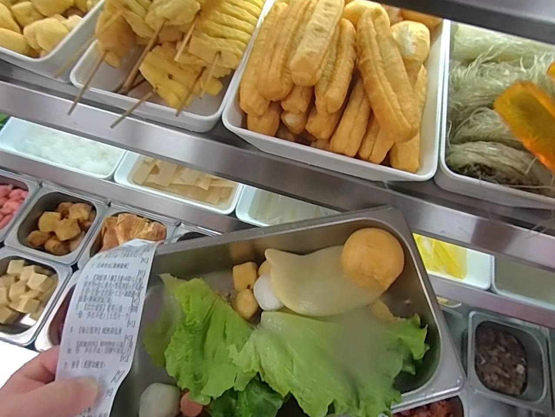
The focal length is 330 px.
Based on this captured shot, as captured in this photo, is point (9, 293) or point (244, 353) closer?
point (244, 353)

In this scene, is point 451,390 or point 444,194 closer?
point 451,390

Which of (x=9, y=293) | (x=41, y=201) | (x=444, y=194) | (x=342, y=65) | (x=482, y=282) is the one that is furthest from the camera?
(x=41, y=201)

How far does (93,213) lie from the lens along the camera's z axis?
2.697 ft

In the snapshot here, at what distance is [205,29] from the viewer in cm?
30.3

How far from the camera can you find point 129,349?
293mm

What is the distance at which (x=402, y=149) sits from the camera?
0.965 ft

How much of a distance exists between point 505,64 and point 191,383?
0.429m

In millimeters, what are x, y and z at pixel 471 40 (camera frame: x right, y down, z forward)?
(224, -194, 358)

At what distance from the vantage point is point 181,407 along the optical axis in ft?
1.018

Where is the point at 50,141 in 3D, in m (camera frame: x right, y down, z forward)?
(-0.384, -0.115, 0.559)

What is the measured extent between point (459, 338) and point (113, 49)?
88.4cm

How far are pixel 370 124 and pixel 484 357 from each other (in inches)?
29.12

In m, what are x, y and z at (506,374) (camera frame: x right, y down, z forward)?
(0.518, 0.371, 0.758)

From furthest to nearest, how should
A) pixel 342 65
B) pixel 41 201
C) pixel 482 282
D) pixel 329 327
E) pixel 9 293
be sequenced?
pixel 41 201
pixel 9 293
pixel 482 282
pixel 329 327
pixel 342 65

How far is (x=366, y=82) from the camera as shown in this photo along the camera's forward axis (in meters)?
0.277

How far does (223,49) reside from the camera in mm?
304

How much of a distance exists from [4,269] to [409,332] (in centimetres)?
85.0

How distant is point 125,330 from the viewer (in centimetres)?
29.0

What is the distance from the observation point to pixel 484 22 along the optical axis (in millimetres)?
148

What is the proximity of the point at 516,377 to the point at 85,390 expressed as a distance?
880mm

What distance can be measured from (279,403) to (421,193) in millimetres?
255

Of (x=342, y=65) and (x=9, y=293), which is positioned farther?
(x=9, y=293)
